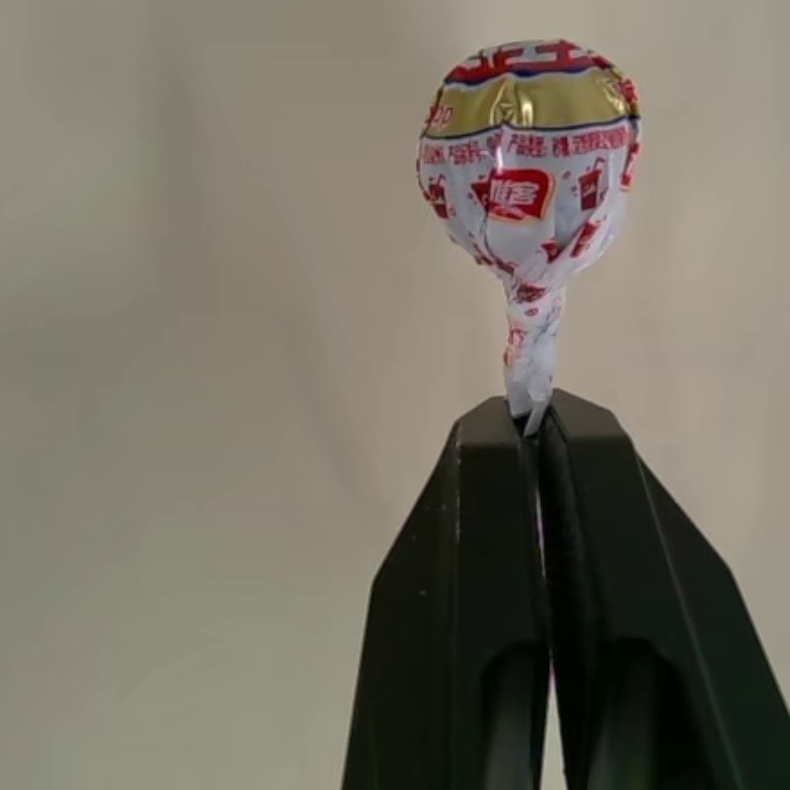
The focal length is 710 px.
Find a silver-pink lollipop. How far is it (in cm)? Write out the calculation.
Location: (532, 128)
Edge pixels: (422, 194), (601, 253)
Span in the image = √((601 − 422)² + (253 − 194)²) = 188 px
Physical span ≈ 2.3 cm
Depth = focal length × physical span / span in the image = 710 × 2.3 / 188 = 8.7 cm
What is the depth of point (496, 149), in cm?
8.1
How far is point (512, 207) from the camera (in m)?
0.082
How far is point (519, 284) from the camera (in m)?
0.085
